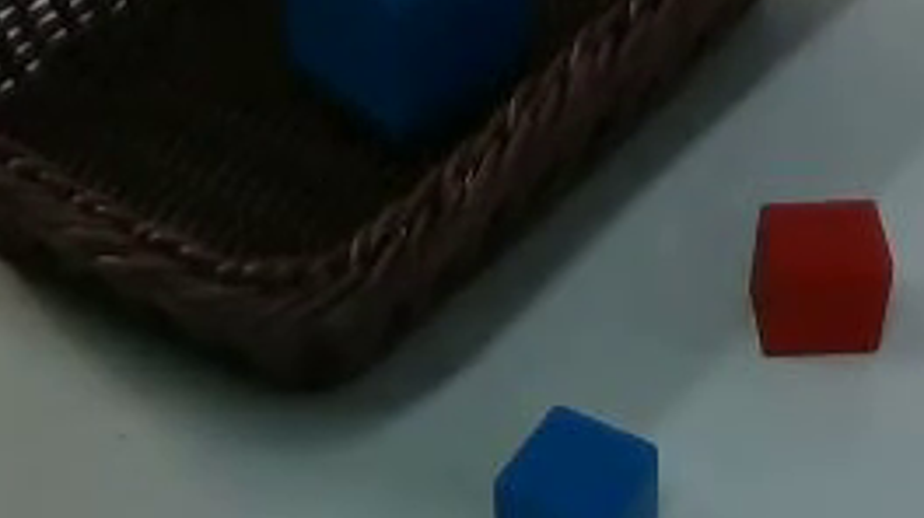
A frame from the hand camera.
[INFO] distance the red block at pixel (817, 281) to the small blue block at pixel (572, 505): 10 centimetres.
[INFO] measured depth of the red block at pixel (817, 281): 54 centimetres.
[INFO] the red block at pixel (817, 281) est. width: 4 centimetres.
[INFO] the basket camera distance: 50 centimetres.
